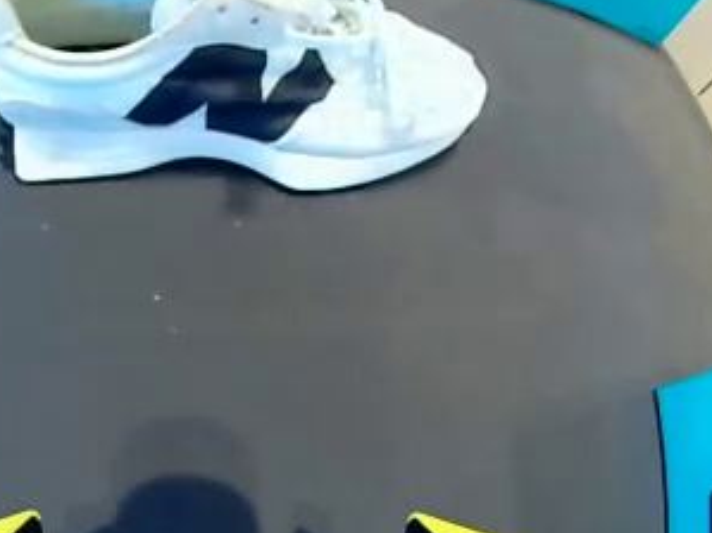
How far is the shoe at (227, 86) from where the picture was taken? Give it in centimeters. Format: JSON
Answer: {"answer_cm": 21.5}
Give me the range from the camera to the spot at pixel (275, 255). Give it in centimeters. Format: JSON
Answer: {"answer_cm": 26.2}
Okay, the spot at pixel (560, 70) versus the spot at pixel (77, 198): which one's closer to the camera? Format: JSON
Answer: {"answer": "spot at pixel (77, 198)"}
Give me the depth of the spot at pixel (446, 431). Give it in centimeters. Format: JSON
Answer: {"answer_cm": 25.4}
How far would I have to move to get from the shoe at (227, 86) to the spot at pixel (77, 198) in a straight line? Give it in centimeters. Format: JSON
Answer: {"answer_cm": 10.6}
how far is it the spot at pixel (446, 431) to the spot at pixel (55, 310)
Give it in centimeters. Format: JSON
Answer: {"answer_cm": 21.2}
